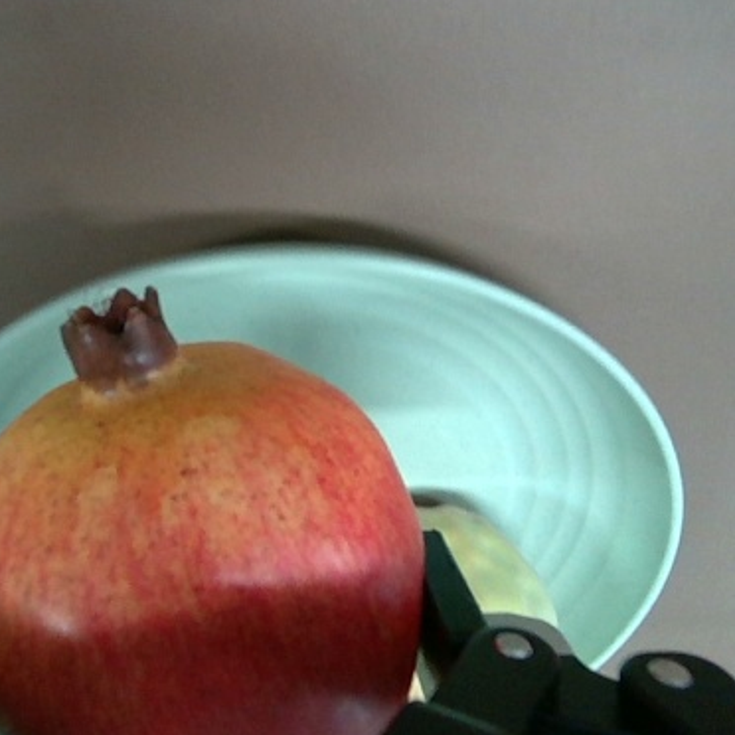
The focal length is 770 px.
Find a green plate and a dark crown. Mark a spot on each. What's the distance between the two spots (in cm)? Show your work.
Green plate: pixel (510, 394), depth ≈ 20.6 cm
Dark crown: pixel (117, 336), depth ≈ 12.1 cm
Difference across the image ≈ 9.3 cm
Depth difference = 20.6 − 12.1 = 8.5 cm
Total distance = √(difference across the image² + depth difference²) = √(9.3² + 8.5²) = 12.6 cm
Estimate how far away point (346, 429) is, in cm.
12.3
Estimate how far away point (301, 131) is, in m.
0.17
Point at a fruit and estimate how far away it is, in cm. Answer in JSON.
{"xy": [182, 554], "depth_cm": 10.2}
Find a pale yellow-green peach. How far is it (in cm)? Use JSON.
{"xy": [490, 558], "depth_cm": 22.2}
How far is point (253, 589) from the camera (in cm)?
10.2
